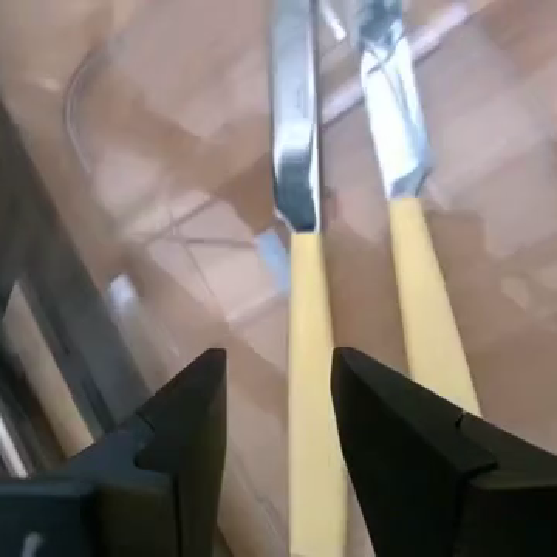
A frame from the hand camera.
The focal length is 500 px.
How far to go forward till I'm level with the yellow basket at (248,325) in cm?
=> Not in this picture
Find a yellow-handled knife. Give the pixel, then the depth in cm.
=> (305,334), 18.3 cm
